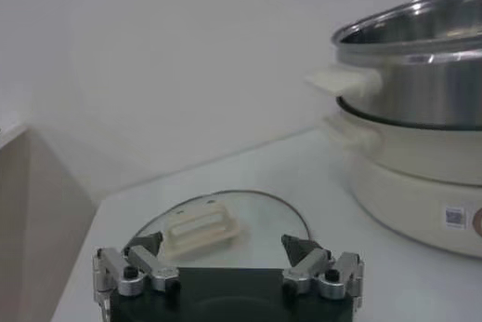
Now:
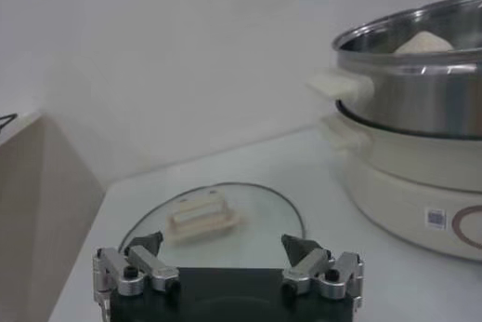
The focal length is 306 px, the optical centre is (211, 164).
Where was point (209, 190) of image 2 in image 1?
[207, 199]
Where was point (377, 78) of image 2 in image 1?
[384, 70]
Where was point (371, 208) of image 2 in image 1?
[380, 210]
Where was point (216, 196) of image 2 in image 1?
[215, 206]
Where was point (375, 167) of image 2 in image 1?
[384, 165]
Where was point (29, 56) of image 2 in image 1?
[11, 67]
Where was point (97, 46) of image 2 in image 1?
[84, 54]
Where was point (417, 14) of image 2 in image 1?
[416, 7]
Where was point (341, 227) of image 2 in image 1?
[349, 232]
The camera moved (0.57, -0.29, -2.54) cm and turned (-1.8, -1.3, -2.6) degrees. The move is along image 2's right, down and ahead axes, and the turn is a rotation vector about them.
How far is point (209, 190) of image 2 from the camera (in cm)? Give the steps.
Same point in image 1: (207, 199)
Lens distortion: small
With the camera's turn undone = (207, 199) rotated by (1.8, 1.3, 2.6) degrees = (213, 189)
Disparity in x = 213 - 209 = 4 px, too small to triangulate
Depth ≈ 56.4 cm
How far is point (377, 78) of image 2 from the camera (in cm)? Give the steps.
Same point in image 1: (384, 70)
Lens distortion: small
With the camera's turn undone = (384, 70) rotated by (1.8, 1.3, 2.6) degrees = (399, 66)
Disparity in x = 399 - 377 = 22 px
Pixels from centre = 399 - 211 = 188 px
Depth = (focal length × move right - pixels from centre × move ahead) / disparity = (306 × 0.57 - 188 × (-2.54)) / 22 = (174.42 - (-477.52)) / 22 = 651.94 / 22 = 29.6 cm
